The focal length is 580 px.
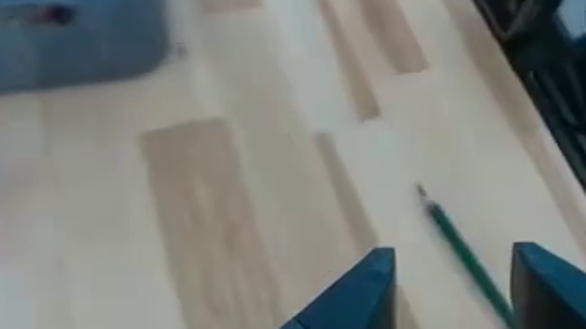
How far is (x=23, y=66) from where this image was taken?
315 millimetres

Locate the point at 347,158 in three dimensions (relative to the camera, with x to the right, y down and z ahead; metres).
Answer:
(0.032, -0.003, 0.323)

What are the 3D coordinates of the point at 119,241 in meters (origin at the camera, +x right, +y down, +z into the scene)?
(-0.082, 0.038, 0.298)

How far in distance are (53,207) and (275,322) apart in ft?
0.40

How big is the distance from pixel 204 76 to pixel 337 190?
0.10 metres

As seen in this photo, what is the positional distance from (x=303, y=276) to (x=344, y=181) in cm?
5.8

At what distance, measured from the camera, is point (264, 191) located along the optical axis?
0.31m

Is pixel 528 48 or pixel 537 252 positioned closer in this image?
pixel 537 252

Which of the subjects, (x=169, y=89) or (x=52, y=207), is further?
(x=169, y=89)

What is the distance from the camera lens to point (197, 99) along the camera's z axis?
33.9 centimetres

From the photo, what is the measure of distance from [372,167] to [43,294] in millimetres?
171

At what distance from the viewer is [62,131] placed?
0.33 meters

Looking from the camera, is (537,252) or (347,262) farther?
(347,262)

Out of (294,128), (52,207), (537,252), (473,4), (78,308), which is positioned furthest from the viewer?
(473,4)

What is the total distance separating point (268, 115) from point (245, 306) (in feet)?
0.36

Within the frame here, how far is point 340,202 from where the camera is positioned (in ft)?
1.01

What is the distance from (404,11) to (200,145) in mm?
162

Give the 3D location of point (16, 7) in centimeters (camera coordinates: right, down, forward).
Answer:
(-11.8, -6.9, 27.7)

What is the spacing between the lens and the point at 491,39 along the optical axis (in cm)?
36.8

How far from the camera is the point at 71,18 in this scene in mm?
288

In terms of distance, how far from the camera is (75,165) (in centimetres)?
31.8

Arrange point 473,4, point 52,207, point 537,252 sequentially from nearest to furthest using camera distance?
point 537,252
point 52,207
point 473,4

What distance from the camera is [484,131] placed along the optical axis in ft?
1.09
